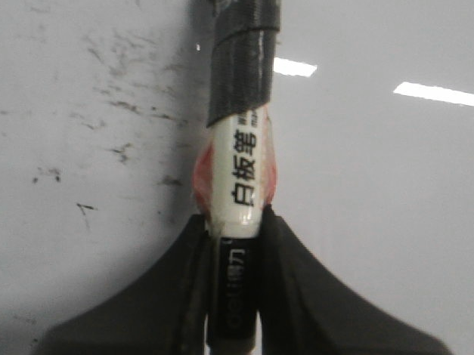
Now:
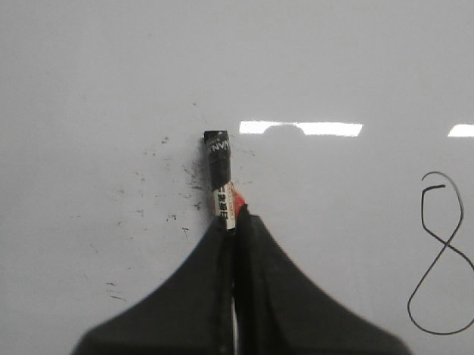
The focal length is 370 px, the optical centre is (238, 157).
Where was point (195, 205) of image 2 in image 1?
[115, 152]
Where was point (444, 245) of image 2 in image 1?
out of view
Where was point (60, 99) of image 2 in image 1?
out of view
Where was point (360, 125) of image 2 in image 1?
out of view
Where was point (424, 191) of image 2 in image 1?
out of view
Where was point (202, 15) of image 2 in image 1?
out of view
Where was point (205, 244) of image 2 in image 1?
on the gripper
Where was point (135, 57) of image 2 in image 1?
out of view
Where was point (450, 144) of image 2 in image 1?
out of view
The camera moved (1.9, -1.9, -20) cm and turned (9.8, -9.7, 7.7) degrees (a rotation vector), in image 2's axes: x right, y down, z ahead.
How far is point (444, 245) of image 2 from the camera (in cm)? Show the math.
In image 1: out of view, so can't triangulate
Estimated depth ≈ 34.8 cm
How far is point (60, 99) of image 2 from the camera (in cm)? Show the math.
In image 1: out of view, so can't triangulate
Estimated depth ≈ 32.2 cm
